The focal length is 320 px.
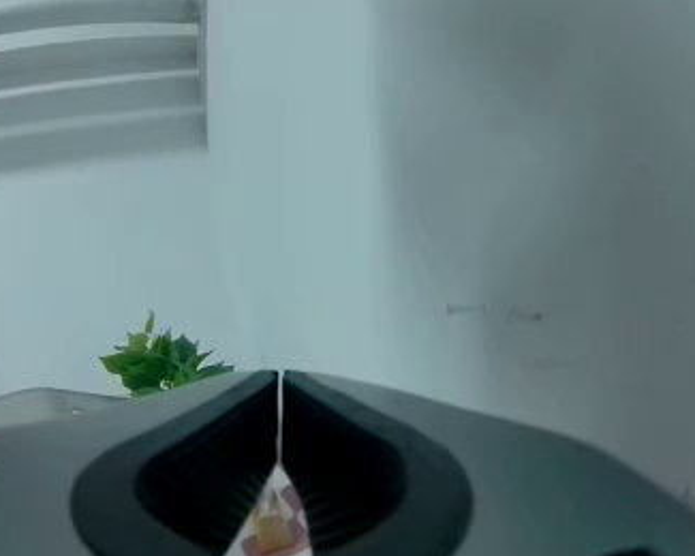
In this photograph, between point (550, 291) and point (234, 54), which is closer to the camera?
point (550, 291)

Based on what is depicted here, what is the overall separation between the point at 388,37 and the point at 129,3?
1.01 meters

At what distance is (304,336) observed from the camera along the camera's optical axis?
45.3 cm

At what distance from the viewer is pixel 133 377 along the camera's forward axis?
47.7 cm

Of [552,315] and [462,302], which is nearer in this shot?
[552,315]

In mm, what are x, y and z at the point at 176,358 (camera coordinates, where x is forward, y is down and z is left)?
(529, 155, 298)

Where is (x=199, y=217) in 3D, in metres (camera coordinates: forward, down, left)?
(1.016, -0.201, 0.506)

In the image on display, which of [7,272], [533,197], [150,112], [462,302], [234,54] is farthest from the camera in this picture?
[150,112]

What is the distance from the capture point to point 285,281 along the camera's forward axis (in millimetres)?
481

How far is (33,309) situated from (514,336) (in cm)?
122.4

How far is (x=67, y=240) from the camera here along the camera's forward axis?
0.80 meters

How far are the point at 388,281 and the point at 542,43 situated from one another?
18.6cm

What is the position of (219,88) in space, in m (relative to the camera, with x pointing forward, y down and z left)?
(0.671, -0.473, 0.313)

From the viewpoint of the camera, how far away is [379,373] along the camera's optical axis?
298 millimetres

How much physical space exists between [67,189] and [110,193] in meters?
0.15

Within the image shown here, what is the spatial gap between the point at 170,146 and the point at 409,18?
107.3 cm

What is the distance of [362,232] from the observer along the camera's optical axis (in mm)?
274

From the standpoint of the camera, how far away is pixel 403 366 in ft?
0.86

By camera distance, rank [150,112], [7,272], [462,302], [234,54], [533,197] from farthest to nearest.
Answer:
[150,112] → [7,272] → [234,54] → [462,302] → [533,197]

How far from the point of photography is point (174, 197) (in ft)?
3.18

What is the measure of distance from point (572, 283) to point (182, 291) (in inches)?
42.31

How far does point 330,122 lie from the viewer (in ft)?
0.90

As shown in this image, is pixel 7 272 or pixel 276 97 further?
pixel 7 272
